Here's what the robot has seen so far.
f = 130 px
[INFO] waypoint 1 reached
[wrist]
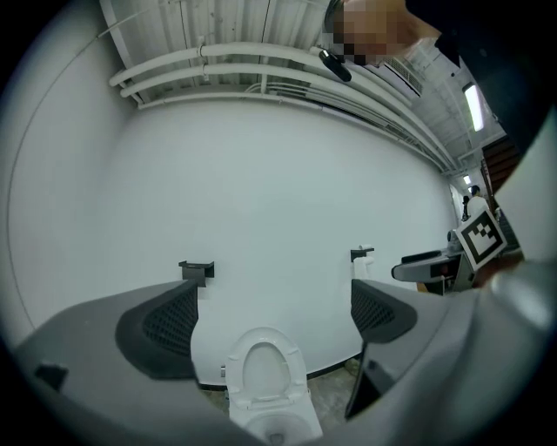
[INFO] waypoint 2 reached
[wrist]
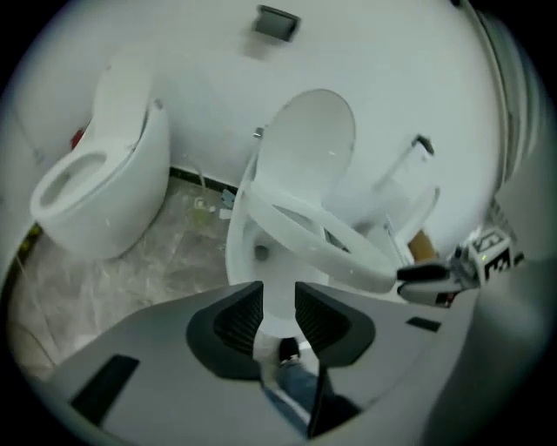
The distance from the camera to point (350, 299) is seven centimetres.
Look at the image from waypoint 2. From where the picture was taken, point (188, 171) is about seventy-nine centimetres away.
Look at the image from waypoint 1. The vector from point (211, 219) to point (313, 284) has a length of seventy-eight centimetres.
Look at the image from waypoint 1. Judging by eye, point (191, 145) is eighty centimetres from the camera.
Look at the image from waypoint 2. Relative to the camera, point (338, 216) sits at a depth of one hundred twelve centimetres.
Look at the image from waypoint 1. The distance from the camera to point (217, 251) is seventy-three centimetres.
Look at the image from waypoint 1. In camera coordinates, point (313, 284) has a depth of eighty centimetres.
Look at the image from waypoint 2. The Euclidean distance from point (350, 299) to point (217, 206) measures ninety-two centimetres.
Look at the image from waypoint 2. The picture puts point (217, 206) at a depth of eighty-five centimetres.
